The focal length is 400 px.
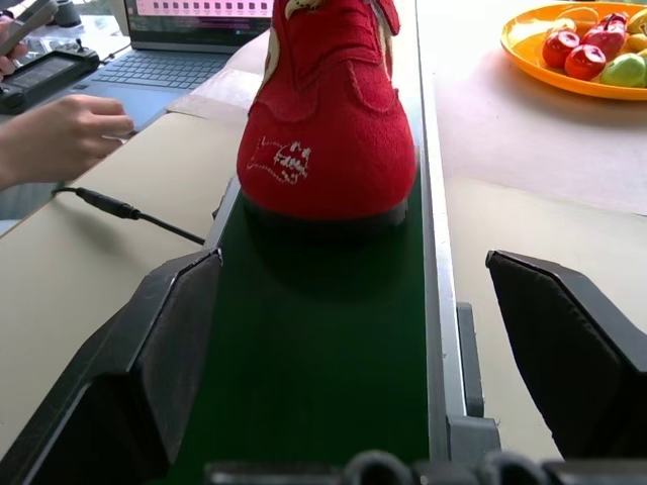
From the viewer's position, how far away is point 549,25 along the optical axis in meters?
0.41

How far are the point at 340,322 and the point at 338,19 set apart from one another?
0.10 meters

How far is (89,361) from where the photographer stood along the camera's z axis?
59mm

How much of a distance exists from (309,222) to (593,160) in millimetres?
246

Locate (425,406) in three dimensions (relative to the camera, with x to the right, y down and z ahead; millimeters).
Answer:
(27, 43, 104)

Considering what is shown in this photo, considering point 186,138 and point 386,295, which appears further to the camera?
point 186,138

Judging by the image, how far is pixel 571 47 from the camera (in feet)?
1.16

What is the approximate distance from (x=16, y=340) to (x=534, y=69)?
1.387ft

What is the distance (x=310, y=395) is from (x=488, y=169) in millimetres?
229

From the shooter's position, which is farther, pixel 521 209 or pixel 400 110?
pixel 521 209

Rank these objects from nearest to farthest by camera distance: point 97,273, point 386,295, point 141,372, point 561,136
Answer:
point 141,372
point 386,295
point 97,273
point 561,136

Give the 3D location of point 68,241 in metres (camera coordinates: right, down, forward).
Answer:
(-0.156, -0.001, 0.243)

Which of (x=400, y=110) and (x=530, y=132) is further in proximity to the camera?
(x=530, y=132)

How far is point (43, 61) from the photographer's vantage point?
0.74 meters

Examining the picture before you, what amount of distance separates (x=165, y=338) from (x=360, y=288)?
0.252 feet

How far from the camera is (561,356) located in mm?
72

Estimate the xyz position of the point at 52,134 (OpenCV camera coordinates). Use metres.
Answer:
(-0.261, -0.105, 0.381)

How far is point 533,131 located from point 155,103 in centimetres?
44.8

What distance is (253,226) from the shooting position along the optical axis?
0.16 meters

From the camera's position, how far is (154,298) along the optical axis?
0.07 metres

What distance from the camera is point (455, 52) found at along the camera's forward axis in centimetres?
41.6

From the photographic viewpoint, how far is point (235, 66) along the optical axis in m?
0.41

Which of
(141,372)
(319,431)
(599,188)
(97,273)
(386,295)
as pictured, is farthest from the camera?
(599,188)
